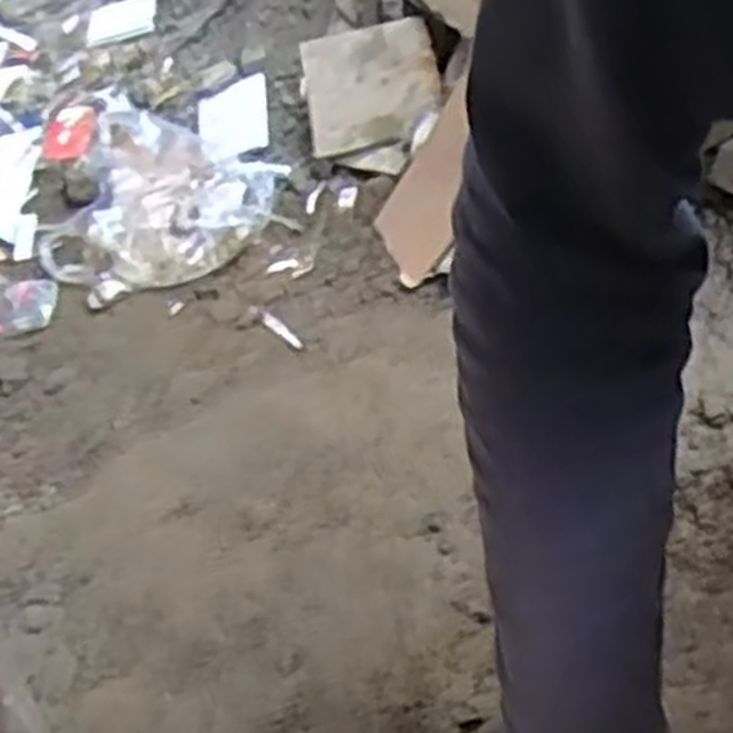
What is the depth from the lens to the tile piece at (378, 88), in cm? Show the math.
Opposite edges: (305, 103), (440, 74)
Physical size parallel to the image plane ≈ 14.6 cm
Size in pixels = sqrt((440 - 305)^2 + (103 - 74)^2) = 138 px
Focal length ≈ 1080 px
Depth = focal length * physical size / size in pixels = 1080 * 14.6 / 138 = 114.3 cm
